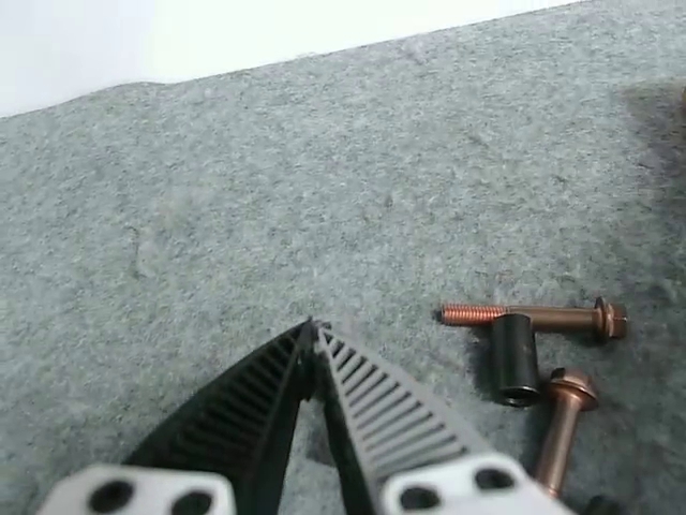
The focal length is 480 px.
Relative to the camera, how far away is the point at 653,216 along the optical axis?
0.242 metres

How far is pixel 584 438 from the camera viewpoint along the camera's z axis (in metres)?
0.175

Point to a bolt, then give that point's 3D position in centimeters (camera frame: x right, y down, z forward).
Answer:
(531, 315), at (7.9, 2.4, 20.2)

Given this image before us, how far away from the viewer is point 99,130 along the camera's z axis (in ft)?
1.192

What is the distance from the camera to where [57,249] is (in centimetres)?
28.0

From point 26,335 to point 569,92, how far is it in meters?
0.351

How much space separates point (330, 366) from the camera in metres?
0.112

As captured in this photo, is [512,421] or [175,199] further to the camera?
[175,199]

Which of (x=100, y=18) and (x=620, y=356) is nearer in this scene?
(x=620, y=356)

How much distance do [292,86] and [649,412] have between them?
313 millimetres

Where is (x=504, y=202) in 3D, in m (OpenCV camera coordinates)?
(0.088, -0.030, 0.262)

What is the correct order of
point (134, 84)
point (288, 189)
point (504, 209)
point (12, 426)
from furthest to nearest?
point (134, 84)
point (288, 189)
point (504, 209)
point (12, 426)

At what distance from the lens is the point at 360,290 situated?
0.765 feet

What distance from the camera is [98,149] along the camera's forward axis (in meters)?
0.346

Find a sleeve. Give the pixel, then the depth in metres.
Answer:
(515, 359), 0.185 metres

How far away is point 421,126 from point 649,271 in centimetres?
16.1

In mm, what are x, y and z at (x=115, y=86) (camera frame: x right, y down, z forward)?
(-187, -142, 402)

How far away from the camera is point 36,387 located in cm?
21.8

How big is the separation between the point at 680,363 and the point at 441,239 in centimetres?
11.3
